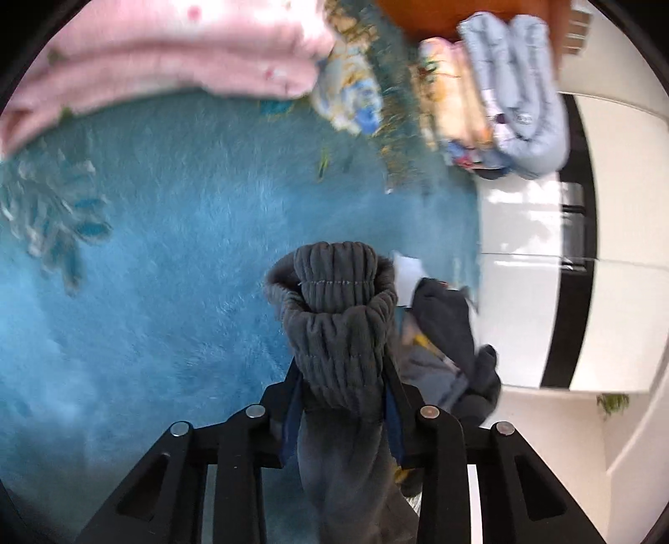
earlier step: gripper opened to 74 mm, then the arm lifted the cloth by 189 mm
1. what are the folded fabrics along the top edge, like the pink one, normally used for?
covering or wrapping things to keep warm
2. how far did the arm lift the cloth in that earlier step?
the arm lifted the cloth by 189 mm.
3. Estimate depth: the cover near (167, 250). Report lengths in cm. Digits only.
13.6
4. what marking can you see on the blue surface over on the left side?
there's a leafy or feathery shape in darker and paler blue-grey tones.
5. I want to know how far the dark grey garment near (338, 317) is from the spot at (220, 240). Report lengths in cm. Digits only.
12.2
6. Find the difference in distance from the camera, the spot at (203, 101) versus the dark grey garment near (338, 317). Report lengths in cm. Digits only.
4.2
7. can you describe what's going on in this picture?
a black two-fingered gripper is holding a dark grey piece of clothing over a fuzzy blue surface. folded pink fabric and other folded cloths sit along the top, and there's a pile of dark clothes to the right. behind them is a glossy white unit with a black band.
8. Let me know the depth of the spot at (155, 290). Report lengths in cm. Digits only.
13.1
